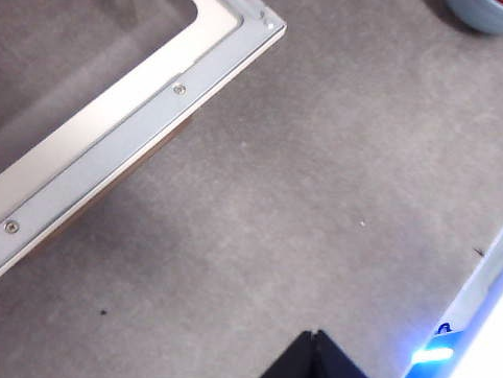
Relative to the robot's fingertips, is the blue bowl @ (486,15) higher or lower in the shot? higher
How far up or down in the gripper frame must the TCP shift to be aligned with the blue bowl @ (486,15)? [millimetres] up 115 mm
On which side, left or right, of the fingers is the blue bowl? right
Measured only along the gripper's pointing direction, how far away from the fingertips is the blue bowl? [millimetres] 310 mm
